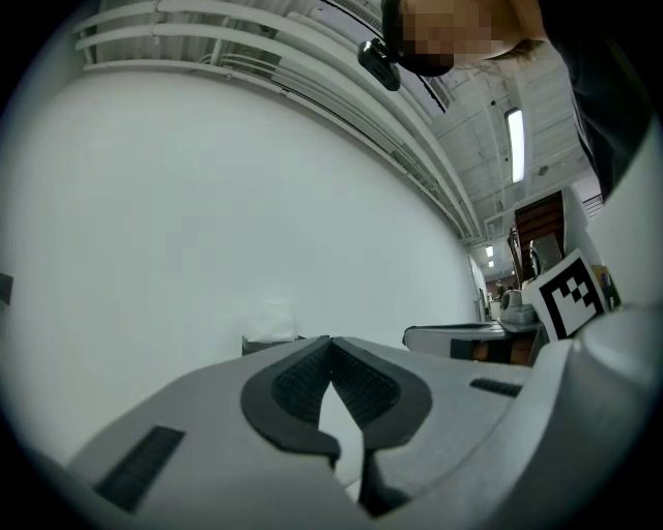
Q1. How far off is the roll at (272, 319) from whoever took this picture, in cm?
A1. The roll at (272, 319) sits about 38.3 cm away.

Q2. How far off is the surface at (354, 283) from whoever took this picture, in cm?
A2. The surface at (354, 283) sits about 65.4 cm away.

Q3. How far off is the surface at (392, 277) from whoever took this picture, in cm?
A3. The surface at (392, 277) sits about 82.3 cm away.

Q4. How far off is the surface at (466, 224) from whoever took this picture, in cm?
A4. The surface at (466, 224) sits about 206.6 cm away.

